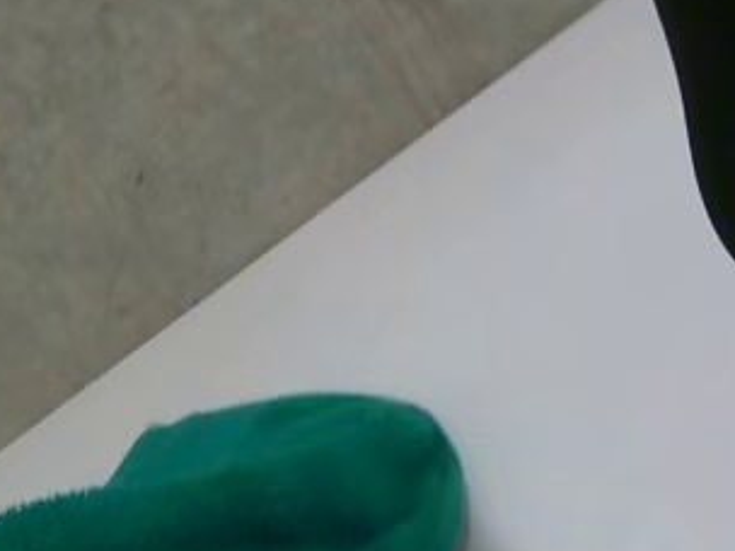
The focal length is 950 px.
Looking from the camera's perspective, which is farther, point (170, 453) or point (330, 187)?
point (330, 187)

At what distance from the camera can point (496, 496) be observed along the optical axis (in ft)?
1.119

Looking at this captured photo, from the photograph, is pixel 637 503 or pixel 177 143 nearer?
pixel 637 503

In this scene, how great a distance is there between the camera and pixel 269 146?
27.07 inches

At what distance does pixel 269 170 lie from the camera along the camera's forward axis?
0.692 metres

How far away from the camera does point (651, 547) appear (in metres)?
0.291

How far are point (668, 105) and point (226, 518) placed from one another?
0.333 m

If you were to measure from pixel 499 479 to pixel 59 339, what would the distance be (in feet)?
1.372

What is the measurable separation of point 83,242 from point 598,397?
1.374 feet

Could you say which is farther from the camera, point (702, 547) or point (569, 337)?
point (569, 337)

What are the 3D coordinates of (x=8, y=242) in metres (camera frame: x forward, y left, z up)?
(0.640, 0.251, 0.022)

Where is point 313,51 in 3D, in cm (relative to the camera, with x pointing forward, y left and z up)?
(68.2, 4.0, 16.3)

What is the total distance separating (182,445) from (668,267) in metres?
0.243

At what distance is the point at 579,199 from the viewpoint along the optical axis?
1.599 feet

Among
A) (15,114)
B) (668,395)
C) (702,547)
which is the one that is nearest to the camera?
(702,547)

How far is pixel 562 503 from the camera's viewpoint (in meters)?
0.323

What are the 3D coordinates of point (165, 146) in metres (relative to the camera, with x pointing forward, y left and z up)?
(0.661, 0.144, 0.092)

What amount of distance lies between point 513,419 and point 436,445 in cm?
3.2

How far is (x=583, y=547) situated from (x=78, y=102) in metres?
0.467

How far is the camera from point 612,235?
0.440 meters

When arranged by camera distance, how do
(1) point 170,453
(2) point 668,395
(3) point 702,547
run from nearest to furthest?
(3) point 702,547 → (2) point 668,395 → (1) point 170,453

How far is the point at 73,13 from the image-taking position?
0.618 meters

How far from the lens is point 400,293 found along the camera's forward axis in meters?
0.512
